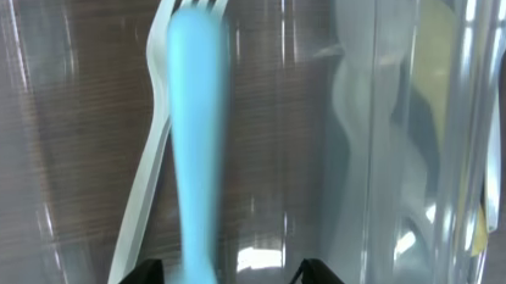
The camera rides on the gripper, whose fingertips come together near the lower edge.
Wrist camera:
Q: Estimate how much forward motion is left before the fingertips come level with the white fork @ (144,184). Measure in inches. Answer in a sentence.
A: Projected onto the approach axis, the distance from the fingertips to the white fork @ (144,184) comes to 3.4 in.
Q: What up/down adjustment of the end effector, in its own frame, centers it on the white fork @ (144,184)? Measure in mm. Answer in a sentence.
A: For the arm to point straight at the white fork @ (144,184), its up/down shift in the gripper's frame is 29 mm down.
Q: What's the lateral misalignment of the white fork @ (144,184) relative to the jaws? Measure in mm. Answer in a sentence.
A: The sideways correction needed to align the end effector with the white fork @ (144,184) is 42 mm left.
